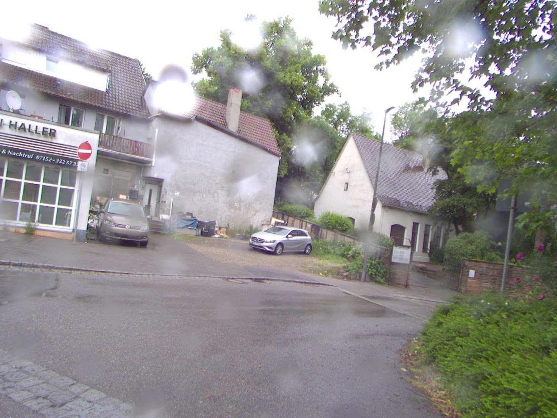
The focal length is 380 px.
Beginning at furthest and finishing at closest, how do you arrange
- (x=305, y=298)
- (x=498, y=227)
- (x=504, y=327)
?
(x=498, y=227) → (x=305, y=298) → (x=504, y=327)

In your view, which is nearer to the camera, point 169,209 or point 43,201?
point 43,201

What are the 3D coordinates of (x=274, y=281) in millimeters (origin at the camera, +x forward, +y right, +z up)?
(13235, -125, -2412)

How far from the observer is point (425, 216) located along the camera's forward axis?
32.9 metres

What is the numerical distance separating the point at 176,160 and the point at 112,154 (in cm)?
385

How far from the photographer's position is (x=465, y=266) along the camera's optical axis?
20.7m

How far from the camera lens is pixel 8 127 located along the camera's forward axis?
1285 cm

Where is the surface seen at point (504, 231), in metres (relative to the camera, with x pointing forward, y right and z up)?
(32.11, 18.69, -1.78)

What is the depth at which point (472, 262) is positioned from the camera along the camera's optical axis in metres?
20.6

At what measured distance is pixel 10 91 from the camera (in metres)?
21.3

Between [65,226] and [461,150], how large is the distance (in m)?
12.9

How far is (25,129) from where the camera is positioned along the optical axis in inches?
512

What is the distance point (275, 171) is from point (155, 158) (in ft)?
28.6

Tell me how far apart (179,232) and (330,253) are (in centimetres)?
893

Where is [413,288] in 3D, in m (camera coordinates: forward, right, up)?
(19.65, 6.90, -3.93)

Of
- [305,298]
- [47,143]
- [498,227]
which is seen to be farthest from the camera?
[498,227]

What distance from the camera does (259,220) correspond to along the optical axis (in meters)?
28.3

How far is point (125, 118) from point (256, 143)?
882 centimetres

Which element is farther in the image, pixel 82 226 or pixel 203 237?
pixel 203 237

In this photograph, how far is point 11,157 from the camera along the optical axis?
40.3 ft

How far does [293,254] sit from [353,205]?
13349mm

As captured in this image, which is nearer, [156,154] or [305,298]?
[305,298]

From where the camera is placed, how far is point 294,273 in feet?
52.9
